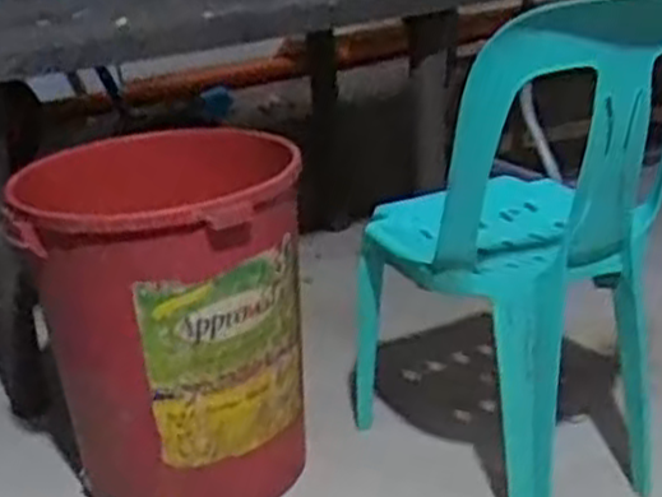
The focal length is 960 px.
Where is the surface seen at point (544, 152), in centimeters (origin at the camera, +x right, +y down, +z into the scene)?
(54.2, -24.5, 248.0)

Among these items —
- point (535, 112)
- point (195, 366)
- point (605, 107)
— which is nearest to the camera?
point (605, 107)

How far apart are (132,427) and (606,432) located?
0.896 m

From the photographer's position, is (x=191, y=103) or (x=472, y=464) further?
(x=191, y=103)

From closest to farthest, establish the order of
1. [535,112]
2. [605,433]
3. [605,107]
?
1. [605,107]
2. [605,433]
3. [535,112]

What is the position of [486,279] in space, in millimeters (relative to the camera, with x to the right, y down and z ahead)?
(226, 46, 1410)

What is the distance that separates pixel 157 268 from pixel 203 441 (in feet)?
0.957

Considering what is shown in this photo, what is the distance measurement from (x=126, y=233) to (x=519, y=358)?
59.0cm

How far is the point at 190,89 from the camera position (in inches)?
91.82

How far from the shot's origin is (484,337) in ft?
7.796

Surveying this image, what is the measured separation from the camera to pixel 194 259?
1352 mm

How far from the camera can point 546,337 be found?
1.424m

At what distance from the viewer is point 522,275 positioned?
141.2cm

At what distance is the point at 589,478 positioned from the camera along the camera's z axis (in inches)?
61.58

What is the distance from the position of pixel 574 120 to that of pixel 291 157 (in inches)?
43.68

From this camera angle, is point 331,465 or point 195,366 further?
point 331,465

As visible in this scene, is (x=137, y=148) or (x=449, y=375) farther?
(x=449, y=375)

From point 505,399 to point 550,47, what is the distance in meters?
0.526

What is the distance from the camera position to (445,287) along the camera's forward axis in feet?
4.628

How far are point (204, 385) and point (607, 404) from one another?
841 mm

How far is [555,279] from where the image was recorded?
1.410 metres

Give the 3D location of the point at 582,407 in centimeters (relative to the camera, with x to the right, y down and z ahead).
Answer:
(47.4, 30.0, 182.7)

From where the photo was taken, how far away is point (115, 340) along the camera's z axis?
1390 mm
